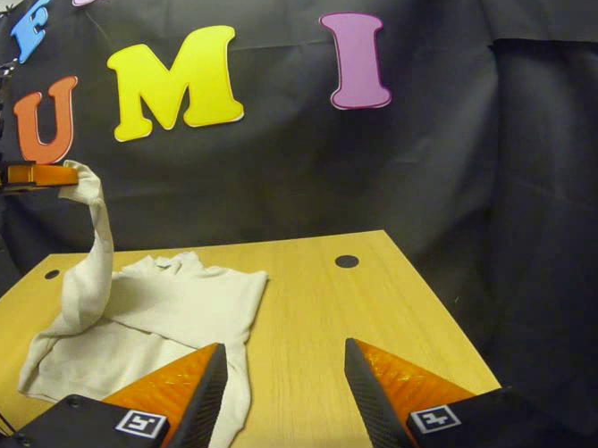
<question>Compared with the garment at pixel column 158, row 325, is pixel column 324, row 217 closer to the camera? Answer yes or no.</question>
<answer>No.</answer>
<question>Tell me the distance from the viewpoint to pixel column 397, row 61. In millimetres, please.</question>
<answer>Around 609 mm.</answer>
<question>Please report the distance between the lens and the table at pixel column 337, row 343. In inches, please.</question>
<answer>Around 16.2 in.</answer>
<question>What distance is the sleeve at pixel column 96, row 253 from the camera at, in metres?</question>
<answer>Around 0.396 m.</answer>
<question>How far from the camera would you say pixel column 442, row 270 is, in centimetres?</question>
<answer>Around 84.0 cm.</answer>
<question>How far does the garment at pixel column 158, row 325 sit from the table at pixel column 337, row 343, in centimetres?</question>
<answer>Around 32.6 cm.</answer>
